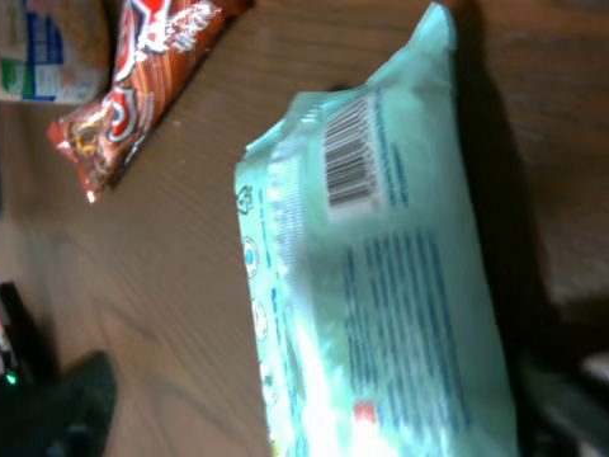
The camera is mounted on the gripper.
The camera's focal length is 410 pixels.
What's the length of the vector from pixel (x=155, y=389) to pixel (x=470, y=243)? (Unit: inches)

about 9.1 in

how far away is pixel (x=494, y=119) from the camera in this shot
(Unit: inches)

about 3.5 in

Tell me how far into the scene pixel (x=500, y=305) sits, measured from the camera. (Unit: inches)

about 3.7 in

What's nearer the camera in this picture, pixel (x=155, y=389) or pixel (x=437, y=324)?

pixel (x=437, y=324)

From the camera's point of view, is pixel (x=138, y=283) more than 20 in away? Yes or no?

no

